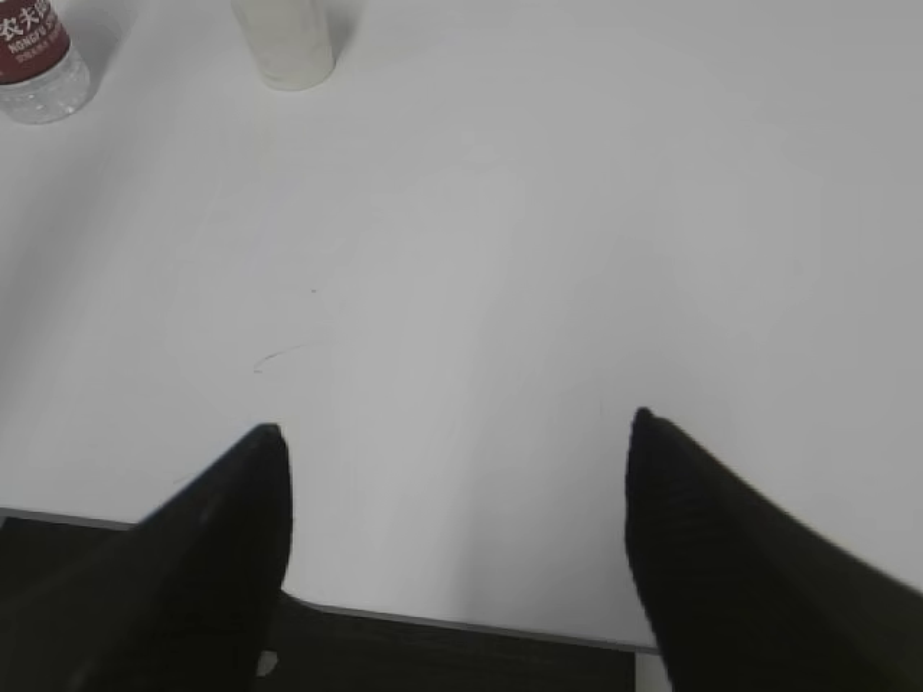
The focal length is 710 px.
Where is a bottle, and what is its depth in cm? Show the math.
Pixel: (286, 32)
Opposite edges: (250, 48), (328, 33)
Size in pixels = √((328 - 250)² + (48 - 33)²) = 79 px
Real size ≈ 5.4 cm
Depth = focal length × real size / size in pixels = 710 × 5.4 / 79 = 48.5 cm
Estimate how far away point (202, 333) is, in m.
0.398
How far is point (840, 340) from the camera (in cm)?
38.6
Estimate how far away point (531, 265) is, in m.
0.419
